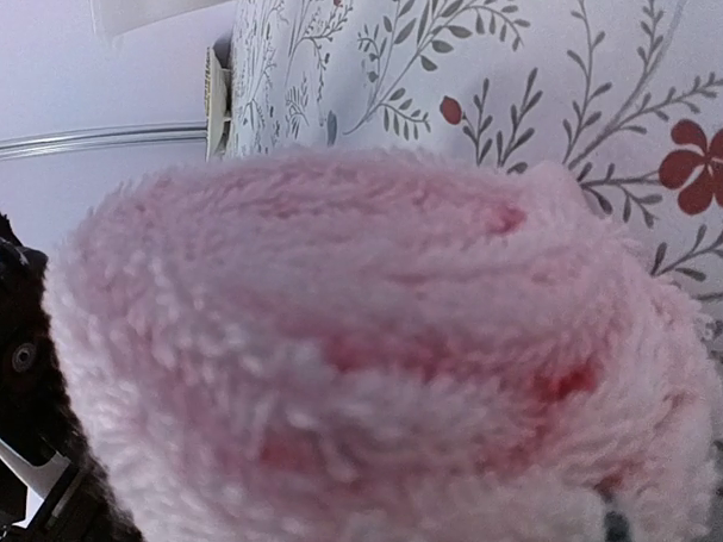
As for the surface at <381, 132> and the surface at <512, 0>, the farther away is the surface at <381, 132>.
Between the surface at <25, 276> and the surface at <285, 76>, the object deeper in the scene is the surface at <285, 76>.
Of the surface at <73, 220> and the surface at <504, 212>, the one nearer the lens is the surface at <504, 212>.
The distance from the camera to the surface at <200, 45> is 21 inches.
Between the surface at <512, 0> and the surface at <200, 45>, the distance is 25 inches.
